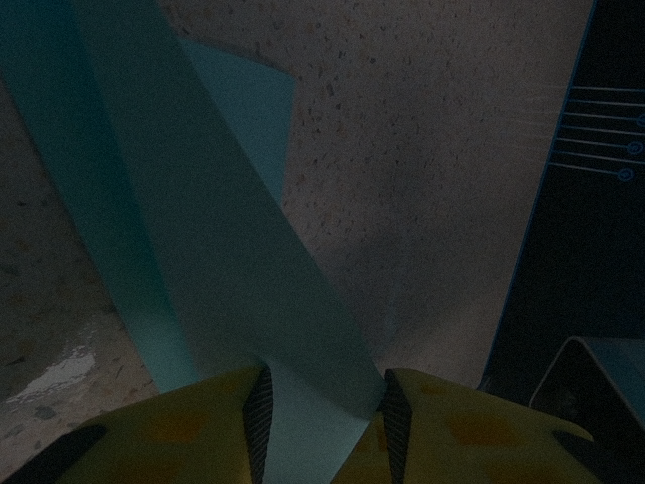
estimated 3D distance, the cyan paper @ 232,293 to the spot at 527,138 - 406 mm
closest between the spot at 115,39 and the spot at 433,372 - The spot at 115,39
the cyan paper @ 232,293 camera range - 90 mm
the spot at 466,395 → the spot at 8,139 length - 97 mm
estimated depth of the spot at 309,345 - 94 mm
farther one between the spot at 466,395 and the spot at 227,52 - The spot at 227,52
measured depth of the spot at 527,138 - 401 mm
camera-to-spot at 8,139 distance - 71 mm
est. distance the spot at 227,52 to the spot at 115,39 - 34 mm
